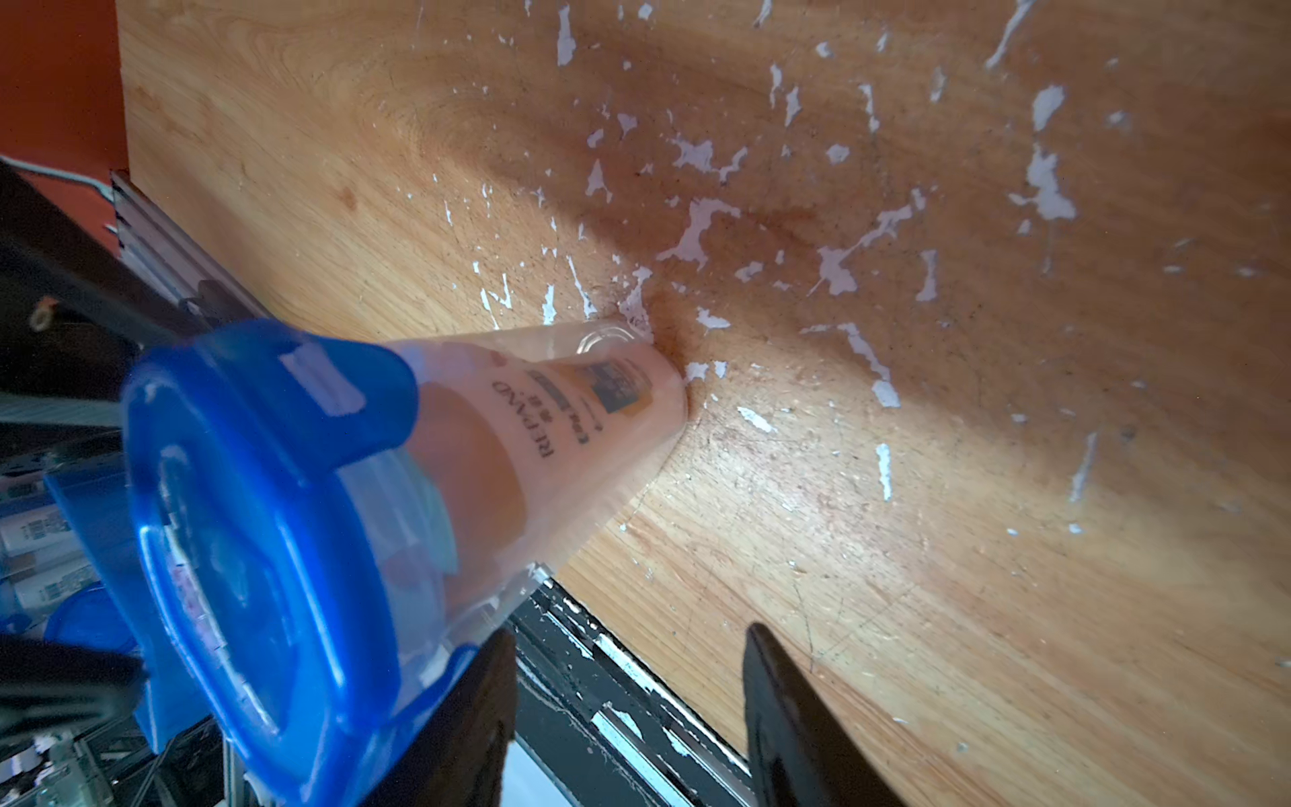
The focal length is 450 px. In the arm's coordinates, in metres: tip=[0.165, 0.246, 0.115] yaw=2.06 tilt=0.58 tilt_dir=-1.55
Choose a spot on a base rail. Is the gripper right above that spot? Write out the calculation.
Base rail: at (629, 670)
Going straight down, the gripper lands at: (762, 480)
Offset right in the image ≈ -0.063 m
Offset up in the image ≈ -0.115 m
Image right, in the arm's axes = (cos(yaw), sin(yaw)) = (cos(2.06), sin(2.06)) = (-0.470, 0.883)
Image up, in the arm's axes = (-sin(yaw), cos(yaw)) = (-0.883, -0.470)
Move = offset right × image right + offset up × image up = -0.063 × (-0.470, 0.883) + (-0.115) × (-0.883, -0.470) = (0.131, -0.002) m
New position = tip + move = (0.165, 0.246) + (0.131, -0.002) = (0.296, 0.244) m
Distance to move = √(0.131² + (-0.002)²) = 0.131 m
Lined up (within 0.02 m)? 0.131 ≥ 0.02, so no
